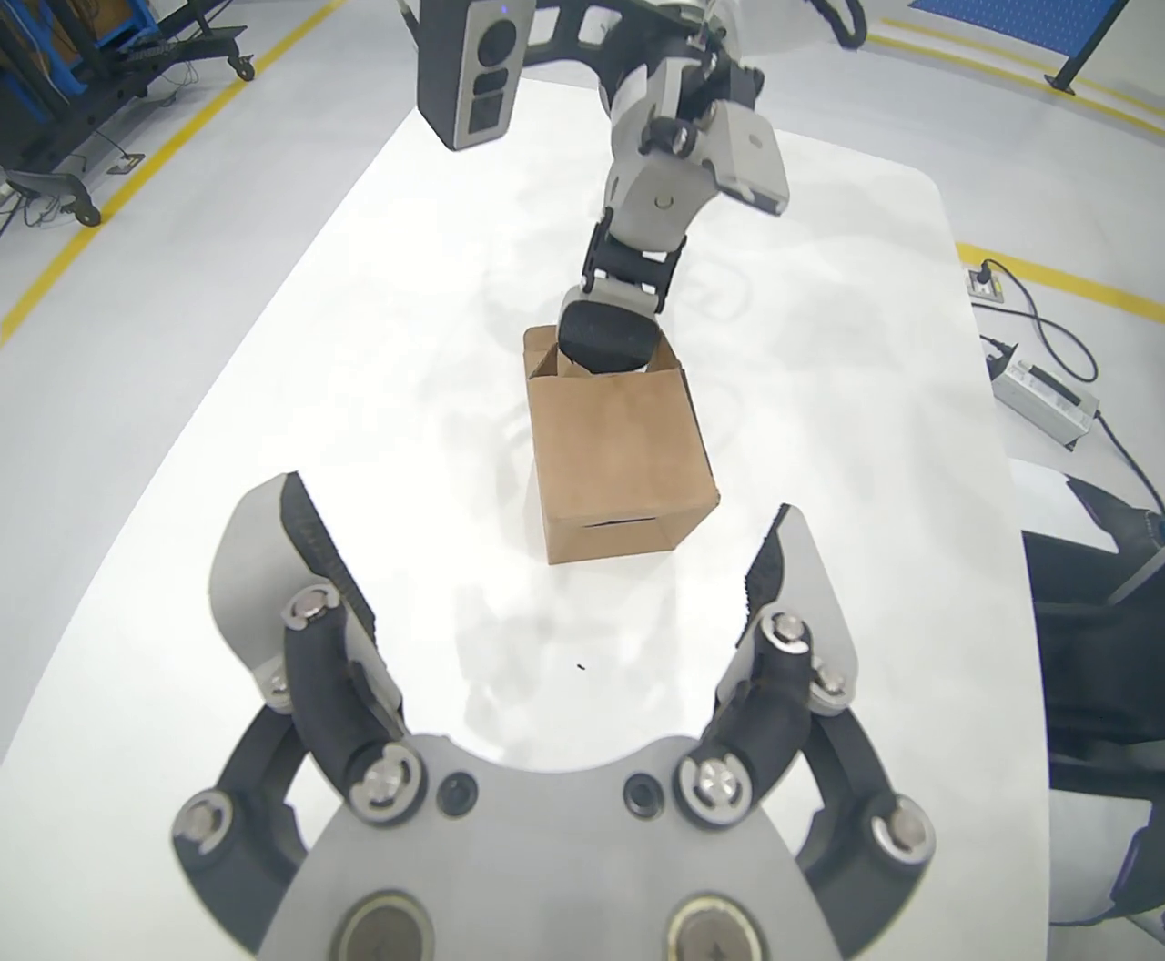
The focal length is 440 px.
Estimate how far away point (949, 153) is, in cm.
150.0
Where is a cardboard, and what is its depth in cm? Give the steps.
Pixel: (621, 459)
Edge pixels: (533, 447), (698, 427)
Size in the image = sqrt((698 - 533)^2 + (447 - 427)^2) = 166 px
Physical size: about 8.3 cm
Depth = focal length * physical size / size in the image = 440 * 8.3 / 166 = 22.0 cm
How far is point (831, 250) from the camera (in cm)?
40.2
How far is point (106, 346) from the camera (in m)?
1.11
